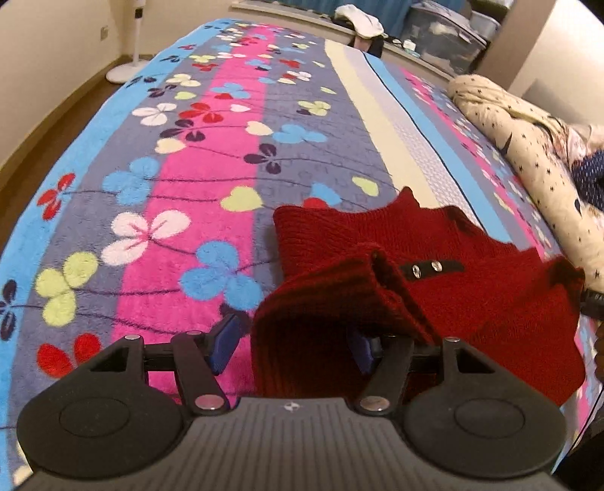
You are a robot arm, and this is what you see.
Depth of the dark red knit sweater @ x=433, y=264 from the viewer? approximately 25.9 cm
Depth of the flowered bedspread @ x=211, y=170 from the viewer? approximately 30.1 cm
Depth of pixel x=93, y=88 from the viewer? approximately 115.9 cm
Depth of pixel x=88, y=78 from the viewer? approximately 107.5 cm
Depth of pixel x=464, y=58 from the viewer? approximately 149.9 cm
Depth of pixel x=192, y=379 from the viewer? approximately 6.8 cm
